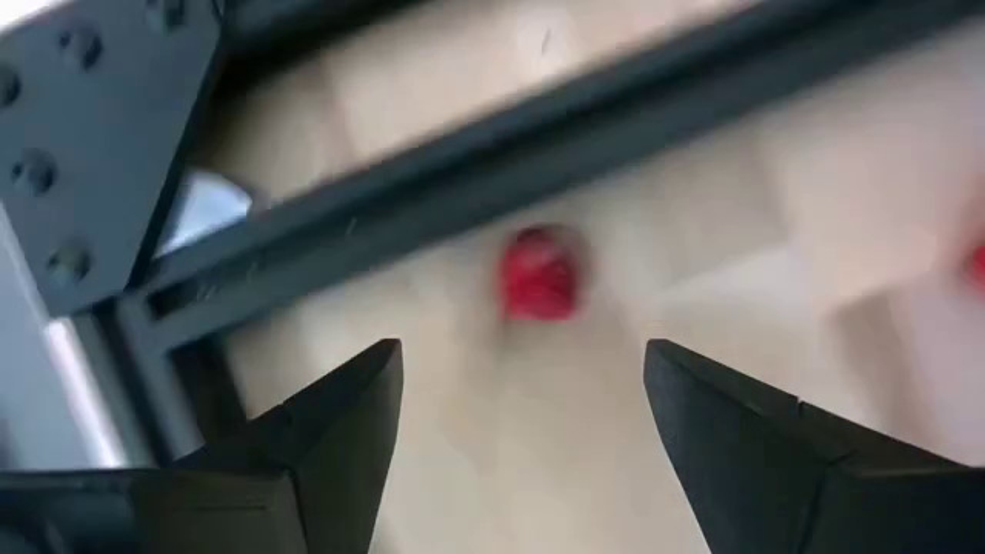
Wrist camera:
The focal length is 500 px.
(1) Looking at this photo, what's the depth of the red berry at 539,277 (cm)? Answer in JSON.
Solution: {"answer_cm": 11.5}
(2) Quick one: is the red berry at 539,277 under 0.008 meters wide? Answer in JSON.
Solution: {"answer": false}
